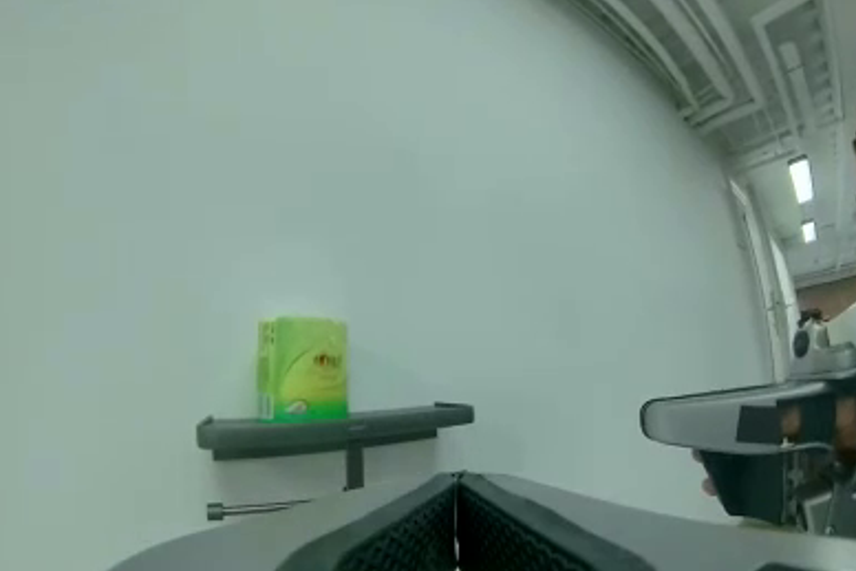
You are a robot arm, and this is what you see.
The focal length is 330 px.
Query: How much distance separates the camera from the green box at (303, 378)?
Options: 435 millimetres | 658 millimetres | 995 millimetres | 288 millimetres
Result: 288 millimetres
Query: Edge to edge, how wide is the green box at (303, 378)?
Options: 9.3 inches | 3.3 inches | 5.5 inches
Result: 3.3 inches
